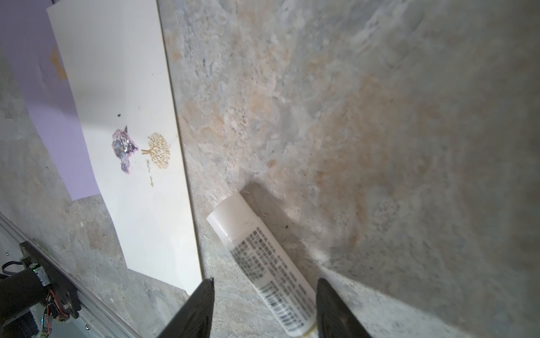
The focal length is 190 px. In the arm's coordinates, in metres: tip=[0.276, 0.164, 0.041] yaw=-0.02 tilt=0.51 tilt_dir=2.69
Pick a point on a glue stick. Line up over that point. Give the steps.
Glue stick: pixel (256, 251)
Spot straight below the gripper: (261, 286)
Error right in the image ≈ -0.004 m
Error up in the image ≈ 0.016 m
Image right, in the arm's axes = (cos(yaw), sin(yaw)) = (cos(-0.02), sin(-0.02)) = (1.000, -0.020)
Image up, in the arm's axes = (-sin(yaw), cos(yaw)) = (0.020, 1.000)
Move = error right × image right + error up × image up = -0.004 × (1.000, -0.020) + 0.016 × (0.020, 1.000) = (-0.004, 0.016) m
Goal = tip + move = (0.276, 0.164) + (-0.004, 0.016) = (0.272, 0.180) m
Distance to move = √((-0.004)² + 0.016²) = 0.016 m
Lined up before moving (within 0.02 m)? 0.016 < 0.02, so yes
